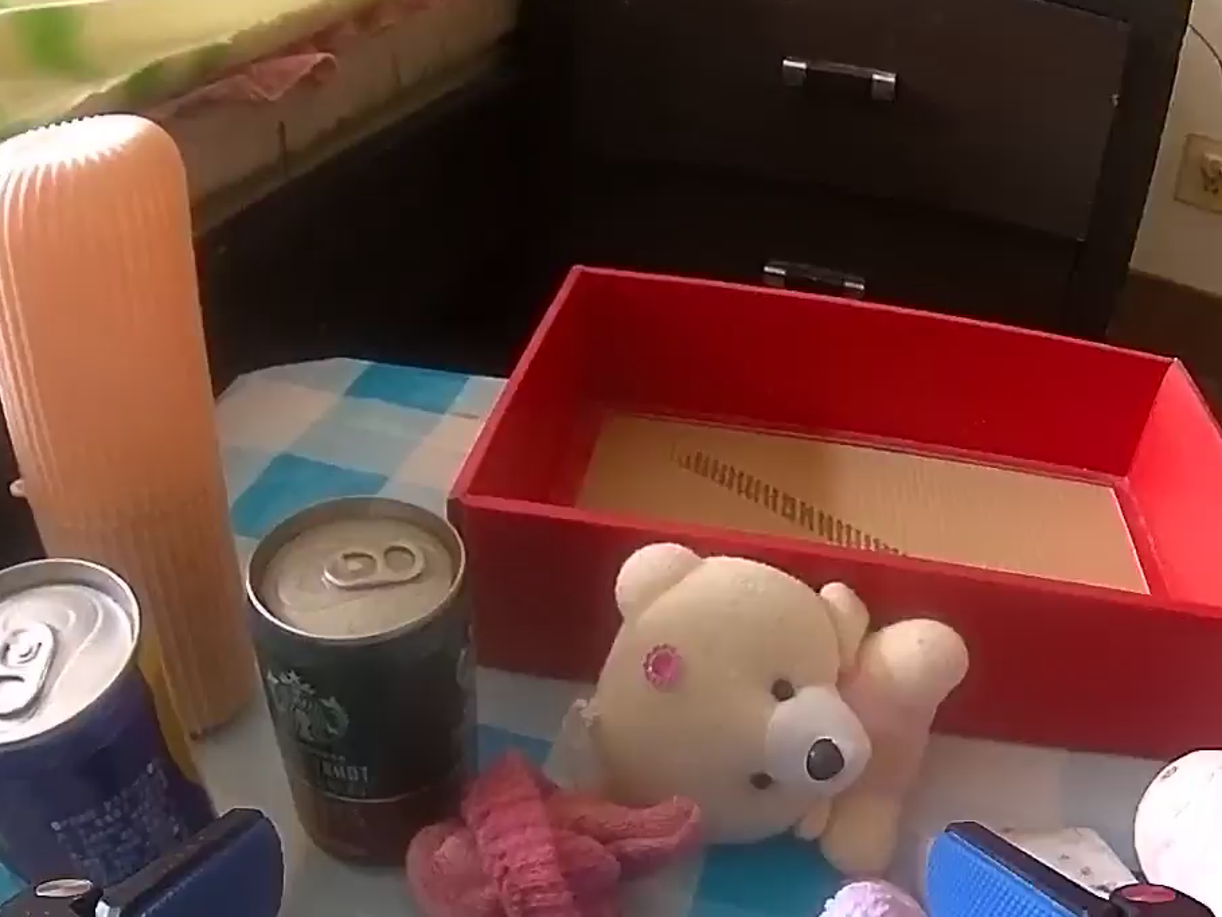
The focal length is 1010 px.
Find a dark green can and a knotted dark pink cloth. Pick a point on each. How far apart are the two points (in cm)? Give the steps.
Dark green can: at (366, 671), depth ≈ 21.9 cm
Knotted dark pink cloth: at (534, 861), depth ≈ 22.7 cm
Offset in the image plane ≈ 5.8 cm
Depth offset = 22.7 − 21.9 = 0.8 cm
Total distance = √(offset in the image plane² + depth offset²) = √(5.8² + 0.8²) = 5.9 cm
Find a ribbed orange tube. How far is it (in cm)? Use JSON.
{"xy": [104, 391], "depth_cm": 21.6}
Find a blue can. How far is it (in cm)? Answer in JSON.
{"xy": [50, 711], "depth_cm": 16.6}
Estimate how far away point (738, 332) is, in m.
0.429
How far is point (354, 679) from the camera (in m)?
0.220
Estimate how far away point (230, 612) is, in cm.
28.3
